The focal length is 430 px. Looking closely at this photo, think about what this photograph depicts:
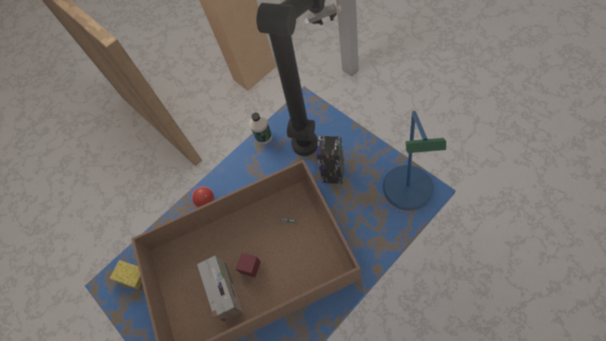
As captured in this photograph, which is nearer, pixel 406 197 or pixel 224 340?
pixel 224 340

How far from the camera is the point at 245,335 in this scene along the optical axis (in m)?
1.287

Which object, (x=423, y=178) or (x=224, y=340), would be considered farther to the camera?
(x=423, y=178)

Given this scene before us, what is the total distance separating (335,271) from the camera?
1.337m

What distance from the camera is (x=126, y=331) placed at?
52.92 inches

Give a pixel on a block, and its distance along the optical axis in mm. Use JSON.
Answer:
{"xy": [248, 264], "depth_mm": 1330}

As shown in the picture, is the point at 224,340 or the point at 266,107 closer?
the point at 224,340

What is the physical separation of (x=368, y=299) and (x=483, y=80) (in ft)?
5.072

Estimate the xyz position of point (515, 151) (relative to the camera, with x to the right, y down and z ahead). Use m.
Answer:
(1.202, -0.109, 2.442)

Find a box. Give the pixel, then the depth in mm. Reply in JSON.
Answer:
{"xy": [220, 289], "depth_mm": 1265}

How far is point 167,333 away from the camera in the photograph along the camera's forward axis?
1277 mm

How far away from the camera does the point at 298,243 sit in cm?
139.6

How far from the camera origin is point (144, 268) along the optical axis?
4.363 ft

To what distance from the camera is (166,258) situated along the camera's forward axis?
1.437 metres

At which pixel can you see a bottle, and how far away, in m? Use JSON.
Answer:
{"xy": [260, 128], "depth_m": 1.515}

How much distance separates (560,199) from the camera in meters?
2.276

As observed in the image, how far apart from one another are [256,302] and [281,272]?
11.9cm

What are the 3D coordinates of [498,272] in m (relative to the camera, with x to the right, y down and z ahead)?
(0.974, 0.508, 2.149)

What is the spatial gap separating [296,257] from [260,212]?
203mm

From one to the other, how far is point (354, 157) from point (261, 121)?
35.0 cm
